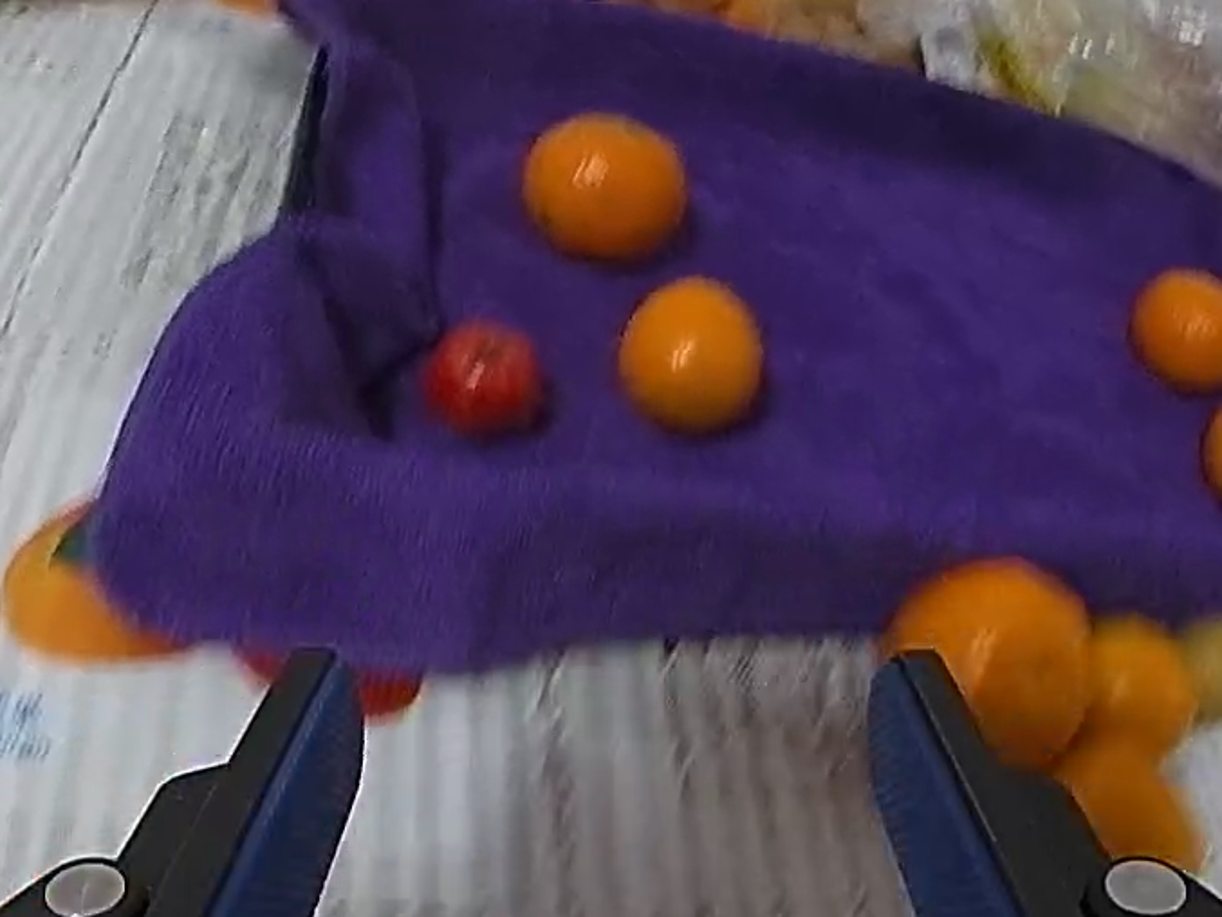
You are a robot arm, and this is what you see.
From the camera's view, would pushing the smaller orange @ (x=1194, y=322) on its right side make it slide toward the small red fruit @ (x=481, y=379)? Yes
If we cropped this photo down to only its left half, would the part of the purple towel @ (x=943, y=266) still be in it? No
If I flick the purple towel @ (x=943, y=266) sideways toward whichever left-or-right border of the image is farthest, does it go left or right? Left
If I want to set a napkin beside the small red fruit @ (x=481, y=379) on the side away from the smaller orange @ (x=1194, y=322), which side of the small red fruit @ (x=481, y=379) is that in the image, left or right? Left
